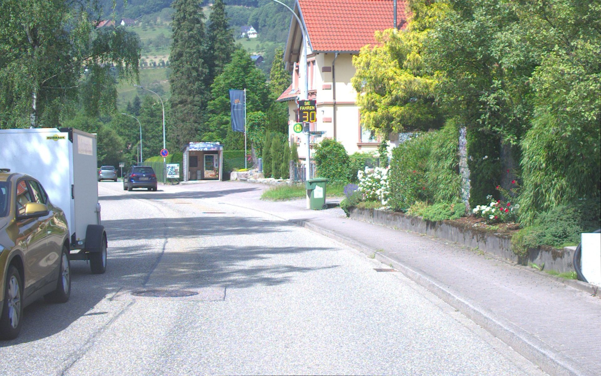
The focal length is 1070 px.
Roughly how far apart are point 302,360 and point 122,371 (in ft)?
4.76

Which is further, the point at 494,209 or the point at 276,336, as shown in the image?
the point at 494,209

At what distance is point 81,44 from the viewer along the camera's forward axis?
53230 millimetres

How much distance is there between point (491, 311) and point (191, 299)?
364 cm

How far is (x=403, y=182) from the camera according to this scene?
2483 cm

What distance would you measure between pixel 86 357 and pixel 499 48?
965cm

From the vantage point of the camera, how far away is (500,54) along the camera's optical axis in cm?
1641

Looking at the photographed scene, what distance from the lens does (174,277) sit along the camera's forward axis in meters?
15.0

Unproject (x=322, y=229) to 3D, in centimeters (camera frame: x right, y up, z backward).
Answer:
(58, -112, -2649)

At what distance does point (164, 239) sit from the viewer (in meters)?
23.0

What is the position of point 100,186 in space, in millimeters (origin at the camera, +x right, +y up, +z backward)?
(-2979, -39, -16129)

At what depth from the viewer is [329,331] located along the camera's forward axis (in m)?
10.1

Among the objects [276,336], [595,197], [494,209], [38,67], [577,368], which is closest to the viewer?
[577,368]

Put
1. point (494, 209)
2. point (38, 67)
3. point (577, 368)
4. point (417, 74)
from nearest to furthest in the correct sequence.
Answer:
point (577, 368), point (494, 209), point (417, 74), point (38, 67)

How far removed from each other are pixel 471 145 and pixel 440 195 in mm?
2044

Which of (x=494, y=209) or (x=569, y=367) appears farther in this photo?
(x=494, y=209)

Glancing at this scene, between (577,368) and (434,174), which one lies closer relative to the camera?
(577,368)

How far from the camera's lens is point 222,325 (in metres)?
10.5

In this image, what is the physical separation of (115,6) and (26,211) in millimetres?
40642

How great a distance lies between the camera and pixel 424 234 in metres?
21.8

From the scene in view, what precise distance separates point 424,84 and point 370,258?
857 centimetres

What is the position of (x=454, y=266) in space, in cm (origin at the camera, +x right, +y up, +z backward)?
(224, -117, -1541)

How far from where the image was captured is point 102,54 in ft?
170
